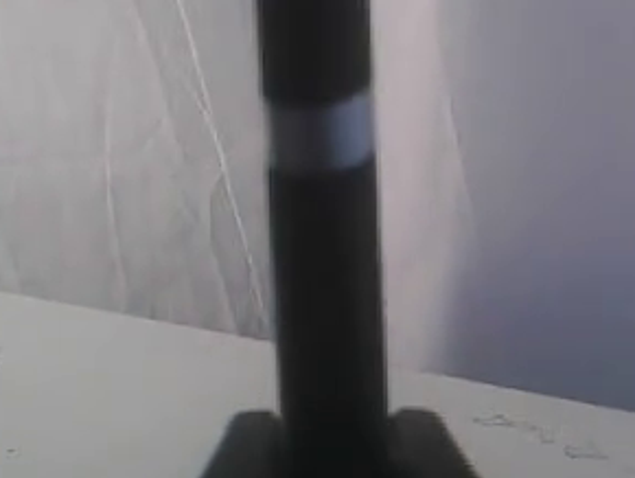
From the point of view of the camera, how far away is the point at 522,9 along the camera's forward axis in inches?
21.03

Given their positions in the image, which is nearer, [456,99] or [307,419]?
[307,419]

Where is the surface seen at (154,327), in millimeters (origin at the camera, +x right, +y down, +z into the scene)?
(-105, 57, 699)

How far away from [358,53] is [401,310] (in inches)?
23.21

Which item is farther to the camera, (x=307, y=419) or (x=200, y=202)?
(x=200, y=202)

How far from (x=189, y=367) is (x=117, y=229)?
10.87 inches

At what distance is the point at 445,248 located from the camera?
629mm

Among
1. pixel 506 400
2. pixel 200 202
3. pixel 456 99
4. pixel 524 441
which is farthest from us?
pixel 200 202

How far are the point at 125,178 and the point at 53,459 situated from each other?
0.32 metres

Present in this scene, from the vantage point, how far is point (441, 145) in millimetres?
602

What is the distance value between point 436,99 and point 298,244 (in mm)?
508

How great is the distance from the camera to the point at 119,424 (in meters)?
0.59

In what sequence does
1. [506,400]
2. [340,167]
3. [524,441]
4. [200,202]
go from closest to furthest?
[340,167]
[524,441]
[506,400]
[200,202]

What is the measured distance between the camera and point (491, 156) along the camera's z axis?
1.905 ft

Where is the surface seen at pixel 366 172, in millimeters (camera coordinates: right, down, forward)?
(4, -6, 93)

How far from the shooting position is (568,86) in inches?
21.10

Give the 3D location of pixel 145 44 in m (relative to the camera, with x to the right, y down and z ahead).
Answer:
(-0.122, -0.138, 0.761)

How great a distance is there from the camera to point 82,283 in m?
0.96

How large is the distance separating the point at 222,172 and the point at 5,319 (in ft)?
0.61

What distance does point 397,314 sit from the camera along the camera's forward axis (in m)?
0.68

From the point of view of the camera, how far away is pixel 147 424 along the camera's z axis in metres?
0.58

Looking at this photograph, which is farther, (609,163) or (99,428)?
(99,428)

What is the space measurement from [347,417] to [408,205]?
1.780 feet
